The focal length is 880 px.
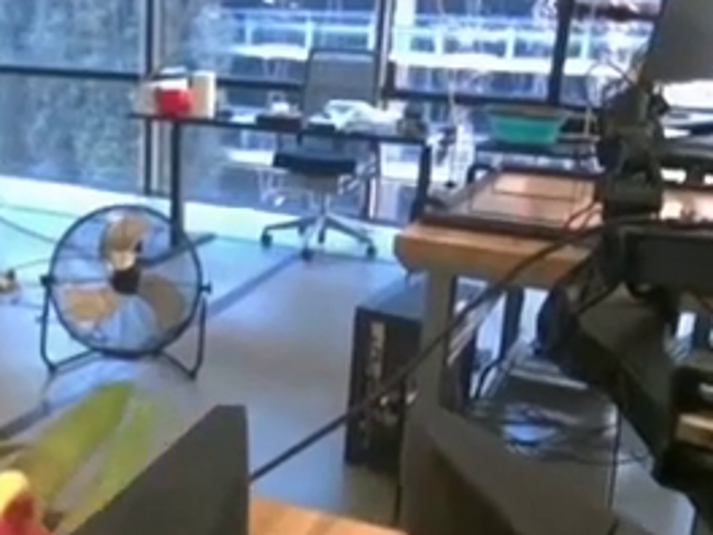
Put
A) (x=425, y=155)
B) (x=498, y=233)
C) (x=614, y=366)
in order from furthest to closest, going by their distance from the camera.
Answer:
1. (x=425, y=155)
2. (x=498, y=233)
3. (x=614, y=366)

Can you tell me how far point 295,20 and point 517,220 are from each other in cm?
301.7

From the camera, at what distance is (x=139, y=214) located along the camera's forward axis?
10.096 ft

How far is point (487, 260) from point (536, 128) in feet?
1.533

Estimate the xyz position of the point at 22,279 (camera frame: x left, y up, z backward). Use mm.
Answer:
(1533, -54, -3868)

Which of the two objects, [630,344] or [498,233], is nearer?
[630,344]

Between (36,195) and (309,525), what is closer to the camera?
(309,525)

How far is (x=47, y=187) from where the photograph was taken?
5.019 metres

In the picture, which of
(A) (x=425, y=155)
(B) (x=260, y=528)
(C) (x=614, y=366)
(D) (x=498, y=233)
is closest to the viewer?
(C) (x=614, y=366)

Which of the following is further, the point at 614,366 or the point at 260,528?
the point at 260,528

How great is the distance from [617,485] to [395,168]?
2.182 metres

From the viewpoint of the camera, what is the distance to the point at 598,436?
8.261 feet

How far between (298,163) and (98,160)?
1.542 m

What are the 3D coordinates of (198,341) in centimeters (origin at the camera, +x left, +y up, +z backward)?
(59.2, -27.5, -319.9)

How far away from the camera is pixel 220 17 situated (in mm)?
4656

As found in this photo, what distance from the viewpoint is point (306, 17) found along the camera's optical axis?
4.525 m

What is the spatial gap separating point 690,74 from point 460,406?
128.6 cm

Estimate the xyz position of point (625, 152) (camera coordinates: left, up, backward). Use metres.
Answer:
(-0.481, 0.208, -1.659)

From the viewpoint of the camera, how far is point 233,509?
79mm

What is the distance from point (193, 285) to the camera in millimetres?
3090

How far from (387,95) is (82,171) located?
6.239 feet

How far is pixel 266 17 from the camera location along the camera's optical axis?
15.027 feet

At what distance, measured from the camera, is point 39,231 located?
177.15 inches
